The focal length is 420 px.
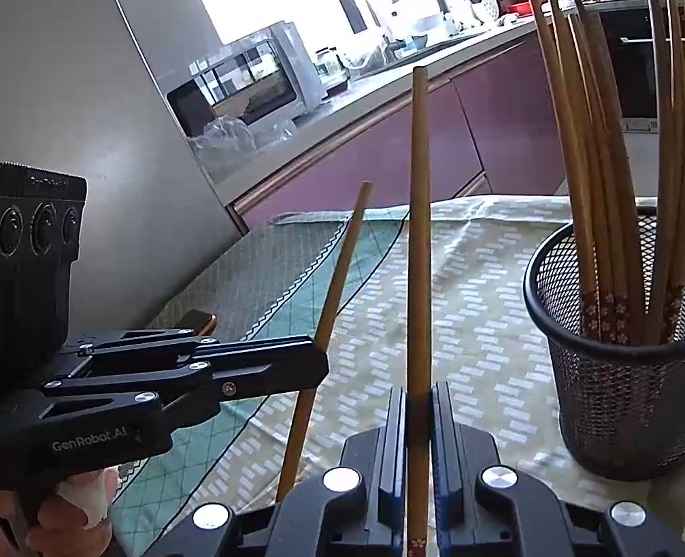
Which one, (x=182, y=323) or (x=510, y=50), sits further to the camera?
(x=510, y=50)

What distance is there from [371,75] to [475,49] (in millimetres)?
362

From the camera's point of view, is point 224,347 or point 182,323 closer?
point 224,347

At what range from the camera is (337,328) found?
353 mm

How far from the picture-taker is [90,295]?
526 mm

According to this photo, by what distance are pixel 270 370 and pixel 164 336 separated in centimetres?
7.1

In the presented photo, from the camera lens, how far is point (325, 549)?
0.062 metres

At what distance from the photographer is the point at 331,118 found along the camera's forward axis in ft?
2.744

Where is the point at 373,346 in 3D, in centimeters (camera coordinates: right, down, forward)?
(2.3, 5.1, 31.5)

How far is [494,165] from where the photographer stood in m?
1.234

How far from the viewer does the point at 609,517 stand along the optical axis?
0.054 m

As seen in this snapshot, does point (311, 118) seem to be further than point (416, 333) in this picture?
Yes

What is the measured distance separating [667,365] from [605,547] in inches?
3.06

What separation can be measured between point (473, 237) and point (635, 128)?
2241 millimetres

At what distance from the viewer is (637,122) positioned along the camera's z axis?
1.778 m

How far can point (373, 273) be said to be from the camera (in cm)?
39.8

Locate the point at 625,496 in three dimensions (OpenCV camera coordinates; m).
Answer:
(0.125, 0.100, 0.138)
